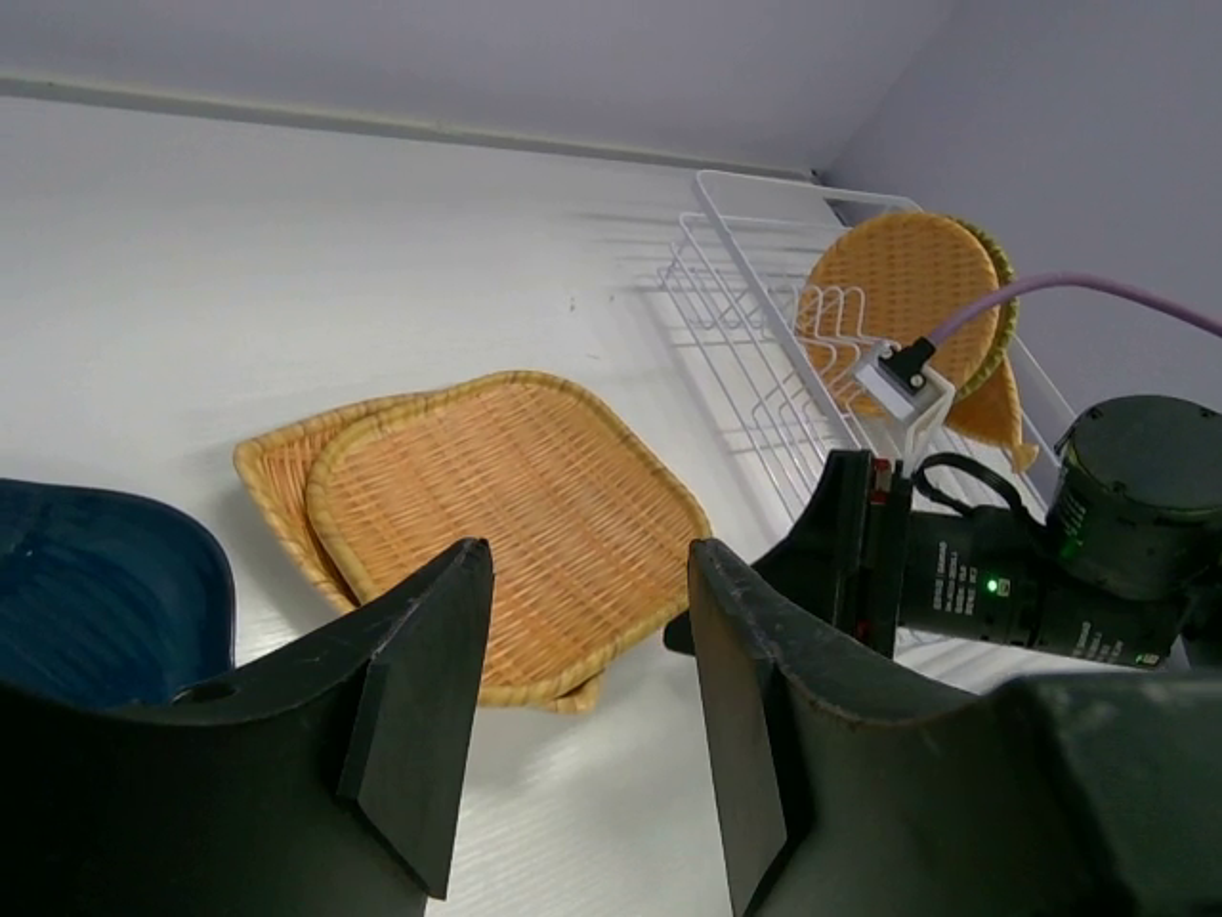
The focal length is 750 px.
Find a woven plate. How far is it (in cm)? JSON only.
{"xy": [516, 459], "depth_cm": 44.3}
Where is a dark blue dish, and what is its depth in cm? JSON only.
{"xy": [117, 583], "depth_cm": 34.4}
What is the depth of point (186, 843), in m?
0.052
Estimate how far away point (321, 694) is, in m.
0.072
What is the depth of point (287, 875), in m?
0.065
